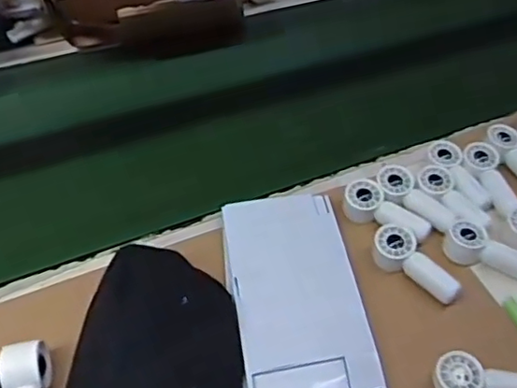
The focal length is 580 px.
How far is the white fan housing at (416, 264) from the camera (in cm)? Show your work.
Endpoints: (374, 237), (461, 287)
Physical size ≈ 11.4 cm
Size in the image = √((461 − 374)² + (287 − 237)²) = 100 px
Distance from the camera = focal length × physical size / size in the image = 580 × 11.4 / 100 = 66.1 cm
